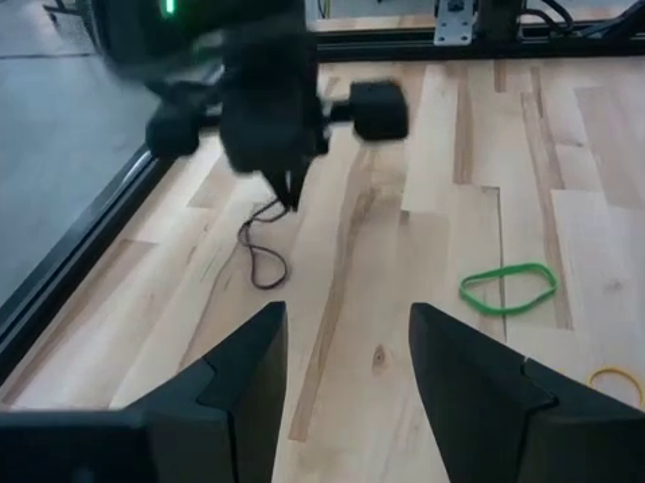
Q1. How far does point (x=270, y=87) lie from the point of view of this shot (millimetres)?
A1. 266 millimetres

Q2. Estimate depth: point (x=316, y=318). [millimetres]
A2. 333 millimetres

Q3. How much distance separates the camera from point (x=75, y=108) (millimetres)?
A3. 2717 millimetres

